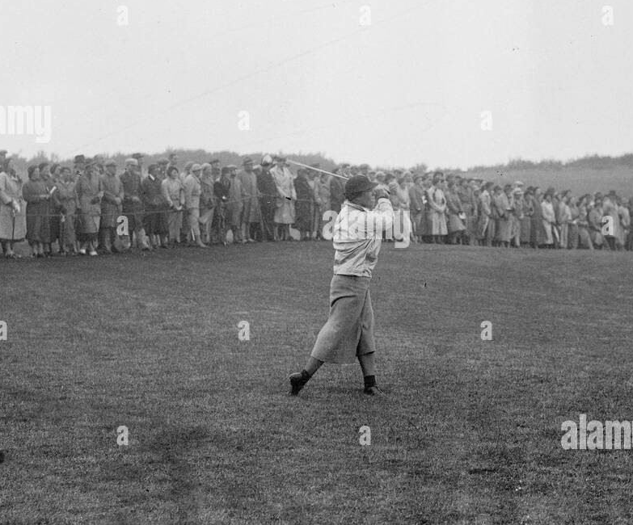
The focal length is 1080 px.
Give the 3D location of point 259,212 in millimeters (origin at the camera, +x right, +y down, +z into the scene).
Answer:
(-1245, -1098, 24037)

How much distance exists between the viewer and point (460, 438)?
8.41 m

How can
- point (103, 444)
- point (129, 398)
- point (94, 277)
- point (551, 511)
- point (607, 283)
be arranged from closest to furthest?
1. point (551, 511)
2. point (103, 444)
3. point (129, 398)
4. point (94, 277)
5. point (607, 283)

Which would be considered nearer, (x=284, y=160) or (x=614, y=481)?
(x=614, y=481)

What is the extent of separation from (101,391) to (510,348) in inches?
212

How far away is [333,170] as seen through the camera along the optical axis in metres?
26.6

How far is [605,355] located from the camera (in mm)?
12861

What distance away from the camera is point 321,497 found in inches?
269

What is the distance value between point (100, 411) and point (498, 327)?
729 cm

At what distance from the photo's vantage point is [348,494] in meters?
6.87

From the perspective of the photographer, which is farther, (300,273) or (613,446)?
(300,273)

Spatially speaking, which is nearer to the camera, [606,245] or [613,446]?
[613,446]

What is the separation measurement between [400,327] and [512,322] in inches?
82.1

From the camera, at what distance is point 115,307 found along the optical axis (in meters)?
14.9

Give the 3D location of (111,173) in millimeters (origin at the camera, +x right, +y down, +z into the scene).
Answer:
(-4050, -1772, 21727)

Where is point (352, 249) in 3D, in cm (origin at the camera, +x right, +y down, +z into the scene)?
(32, -11, 962)

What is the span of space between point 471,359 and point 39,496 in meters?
6.43

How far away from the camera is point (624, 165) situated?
3421cm

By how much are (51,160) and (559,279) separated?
10887 millimetres

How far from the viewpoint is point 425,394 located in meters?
10.1

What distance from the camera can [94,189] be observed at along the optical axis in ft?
69.4

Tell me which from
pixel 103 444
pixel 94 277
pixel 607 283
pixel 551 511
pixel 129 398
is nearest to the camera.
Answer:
pixel 551 511

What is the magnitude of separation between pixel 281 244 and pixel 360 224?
564 inches
